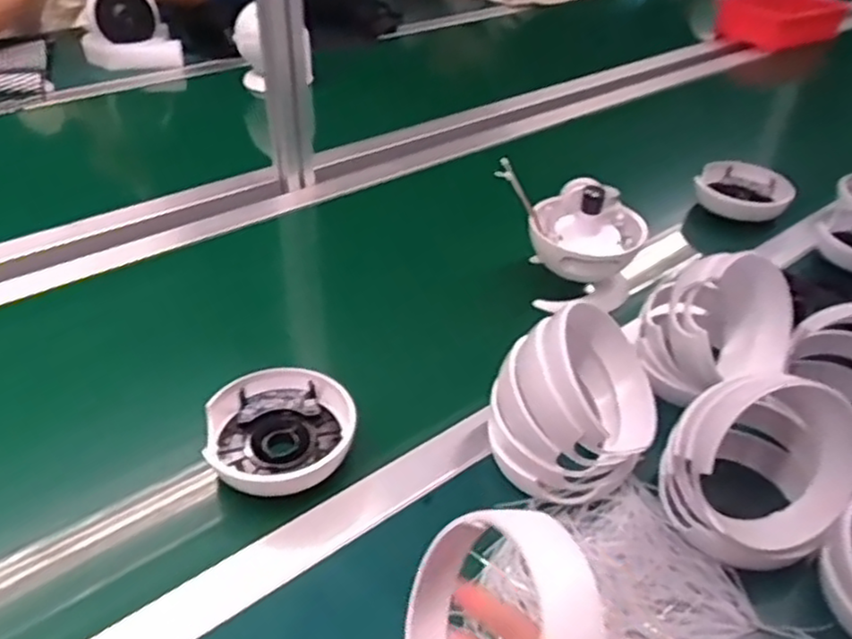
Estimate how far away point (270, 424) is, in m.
0.53
